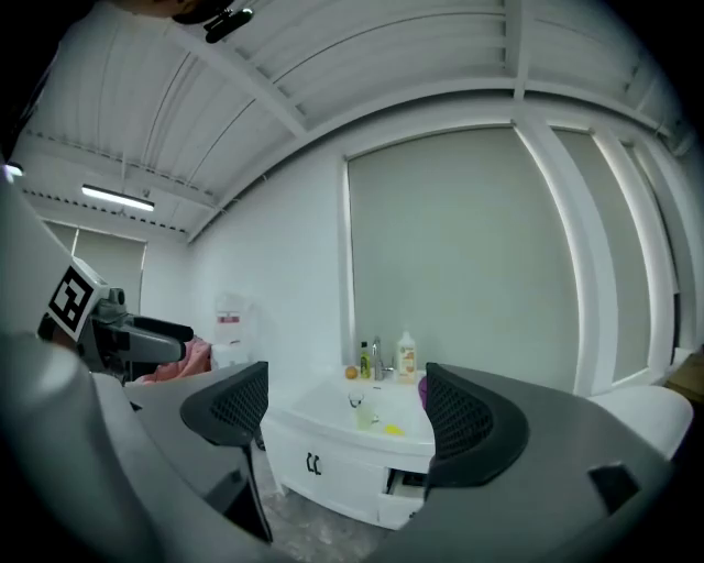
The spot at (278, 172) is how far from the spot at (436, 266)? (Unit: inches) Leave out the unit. 71.8
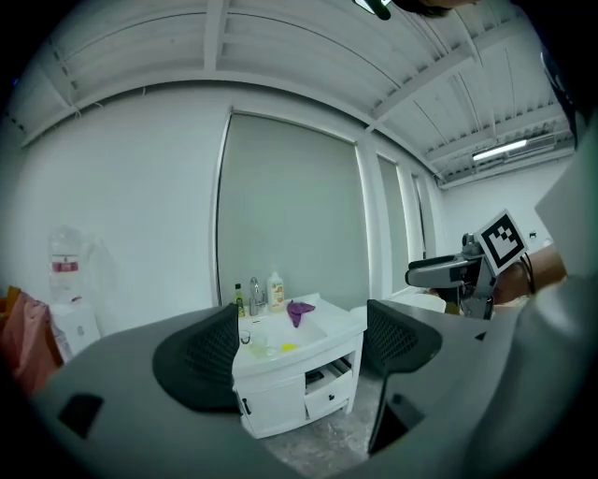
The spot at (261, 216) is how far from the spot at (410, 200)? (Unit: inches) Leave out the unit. 94.0
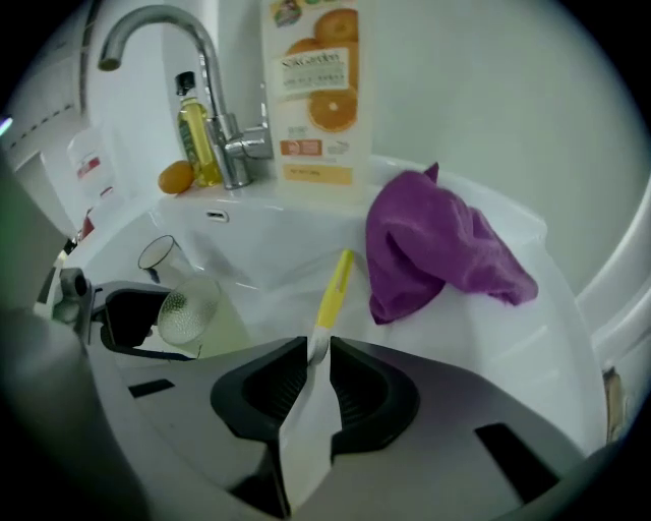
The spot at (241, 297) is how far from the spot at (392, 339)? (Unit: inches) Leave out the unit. 9.1
